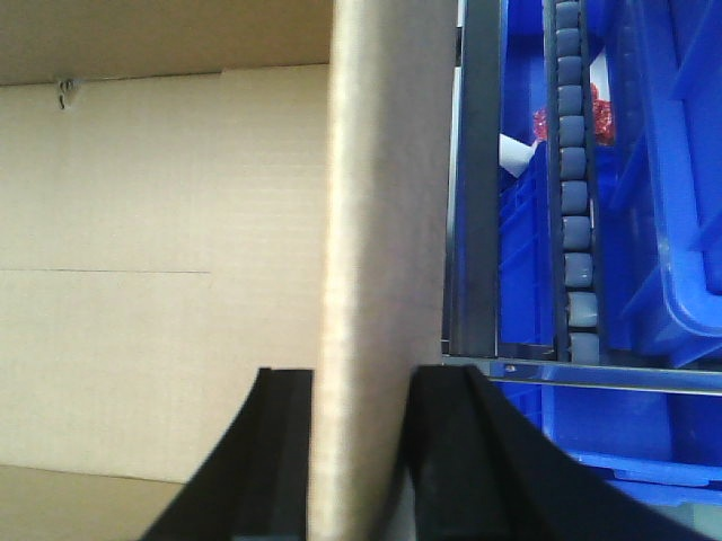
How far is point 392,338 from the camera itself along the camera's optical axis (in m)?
0.089

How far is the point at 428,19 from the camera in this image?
0.354 feet

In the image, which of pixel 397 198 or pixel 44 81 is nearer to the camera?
pixel 397 198

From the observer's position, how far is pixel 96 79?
0.379 meters

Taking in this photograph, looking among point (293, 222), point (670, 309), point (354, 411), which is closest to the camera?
point (354, 411)

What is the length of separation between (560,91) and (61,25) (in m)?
0.424

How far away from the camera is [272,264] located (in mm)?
332

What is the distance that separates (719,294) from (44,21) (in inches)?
14.53

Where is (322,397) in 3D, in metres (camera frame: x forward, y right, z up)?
(0.077, -0.005, -0.020)

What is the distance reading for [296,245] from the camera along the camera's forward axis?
0.330 metres

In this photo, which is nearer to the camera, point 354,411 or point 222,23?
point 354,411

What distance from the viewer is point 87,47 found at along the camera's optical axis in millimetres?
334

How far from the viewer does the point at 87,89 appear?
0.380 meters

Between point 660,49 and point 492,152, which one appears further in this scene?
point 492,152

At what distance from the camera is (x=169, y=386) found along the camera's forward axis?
1.111 ft

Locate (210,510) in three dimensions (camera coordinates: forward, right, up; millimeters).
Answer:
(73, -19, -33)

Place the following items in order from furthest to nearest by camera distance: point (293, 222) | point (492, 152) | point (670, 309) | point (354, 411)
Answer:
1. point (492, 152)
2. point (293, 222)
3. point (670, 309)
4. point (354, 411)

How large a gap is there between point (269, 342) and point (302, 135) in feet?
0.410

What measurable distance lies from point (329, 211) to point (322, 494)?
39 mm

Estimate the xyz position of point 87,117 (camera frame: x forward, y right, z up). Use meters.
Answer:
(0.376, -0.182, 0.090)

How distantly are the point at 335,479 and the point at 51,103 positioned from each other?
396 mm

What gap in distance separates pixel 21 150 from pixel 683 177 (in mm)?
410

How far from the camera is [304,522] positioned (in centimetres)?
7.3
